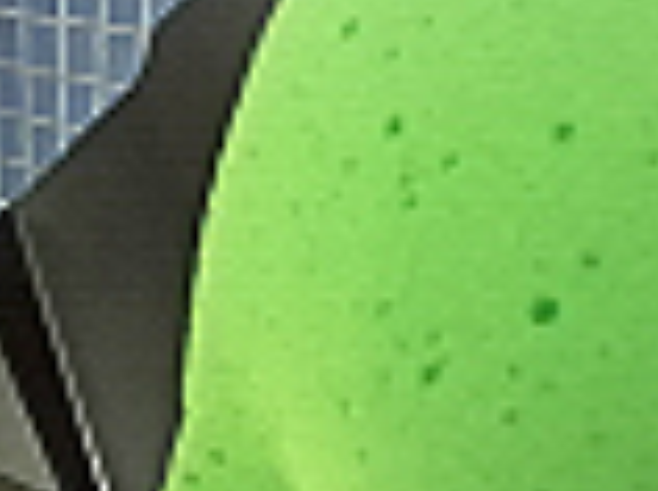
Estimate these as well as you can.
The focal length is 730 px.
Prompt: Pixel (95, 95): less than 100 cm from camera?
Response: yes

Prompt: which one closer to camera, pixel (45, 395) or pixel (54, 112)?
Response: pixel (45, 395)

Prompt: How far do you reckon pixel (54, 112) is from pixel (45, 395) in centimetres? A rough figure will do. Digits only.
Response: 40

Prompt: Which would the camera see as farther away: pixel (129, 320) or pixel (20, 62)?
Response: pixel (20, 62)

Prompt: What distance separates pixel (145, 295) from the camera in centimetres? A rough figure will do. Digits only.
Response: 42

